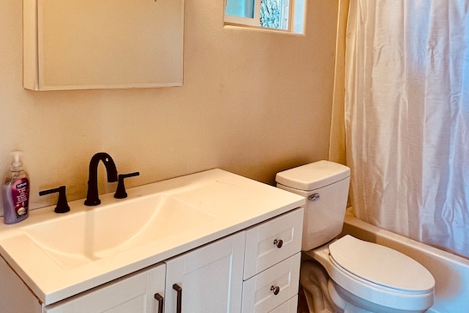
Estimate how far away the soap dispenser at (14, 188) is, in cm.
115.2
